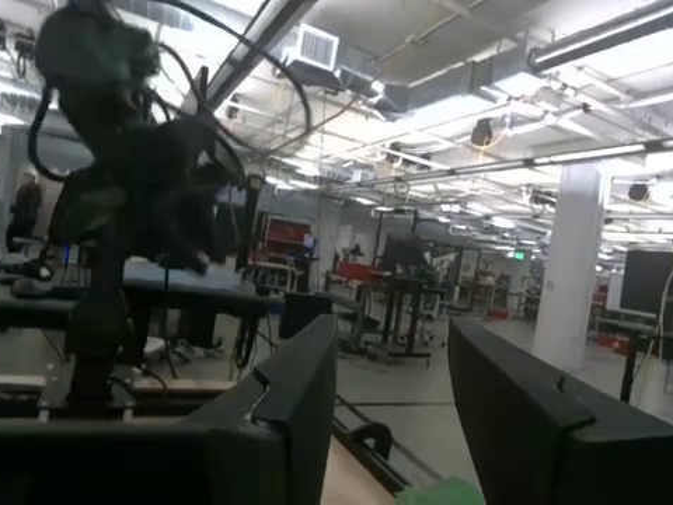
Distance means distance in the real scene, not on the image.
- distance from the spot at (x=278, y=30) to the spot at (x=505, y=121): 2.79 meters
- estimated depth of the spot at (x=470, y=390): 0.09 meters
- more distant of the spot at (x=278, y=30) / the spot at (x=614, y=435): the spot at (x=278, y=30)
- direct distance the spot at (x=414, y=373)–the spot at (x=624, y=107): 3.02 meters
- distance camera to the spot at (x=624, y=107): 3.61 meters
